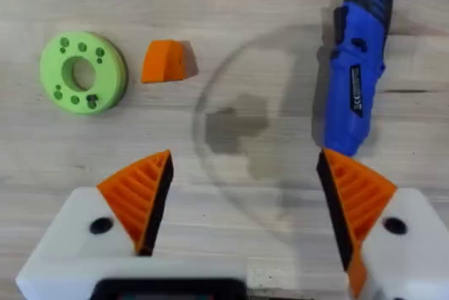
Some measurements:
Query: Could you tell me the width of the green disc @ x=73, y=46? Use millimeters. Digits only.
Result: 92
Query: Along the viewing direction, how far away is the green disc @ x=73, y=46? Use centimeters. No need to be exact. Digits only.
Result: 32
